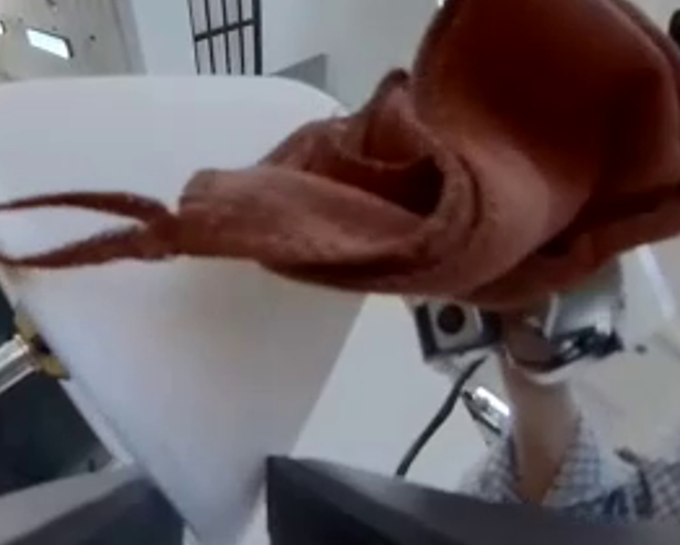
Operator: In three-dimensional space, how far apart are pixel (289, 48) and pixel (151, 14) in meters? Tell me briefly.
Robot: About 1.75 m.
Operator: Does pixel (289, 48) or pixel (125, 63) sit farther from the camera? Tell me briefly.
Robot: pixel (289, 48)
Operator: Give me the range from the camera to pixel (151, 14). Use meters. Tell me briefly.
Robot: 2.16 m.
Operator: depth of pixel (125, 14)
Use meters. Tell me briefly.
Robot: Depth: 2.09 m.
